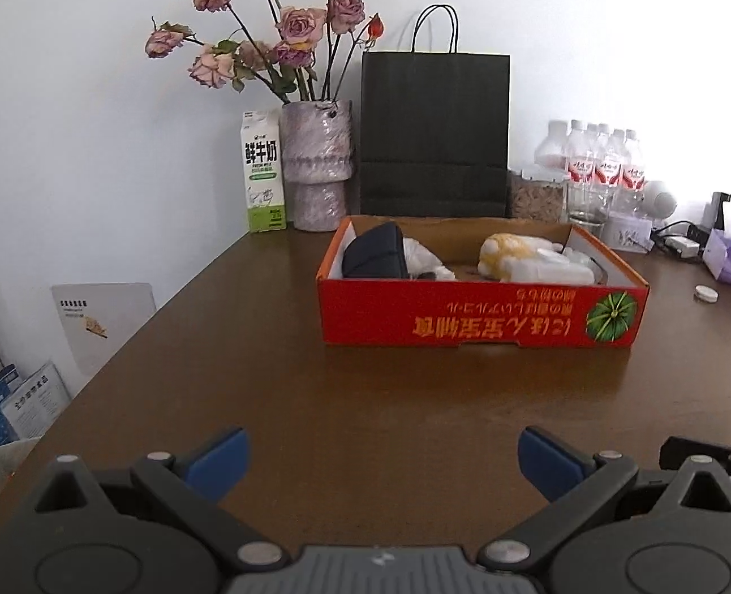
What depth does the camera see pixel [30, 395] at in millimeters? Leave out the unit. Answer: 1093
How much more remote from the camera is pixel [435, 123] than pixel [356, 482] in millimeters? Leave out the unit. Answer: 414
depth of pixel [546, 7]
Report lengths in millimeters. Leave out the unit. Answer: 632
What distance is pixel [602, 416] from the camera at in millimeters? Leave out the unit. Answer: 298
Of pixel [165, 250] and pixel [396, 107], is the latter farther from the camera? Answer: No
Estimate the distance that separates pixel [165, 250] and pixel [396, 107]. Report lengths in millimeters. Leave out the unit. Answer: 655
Work out how far pixel [602, 416] is from pixel [356, 482]. Report lengths in millimeters. Leave out the unit. Answer: 207
Estimate the distance that separates pixel [546, 7] and pixel [435, 123]. Report lengths in millimeters. Leave out the unit. Answer: 362
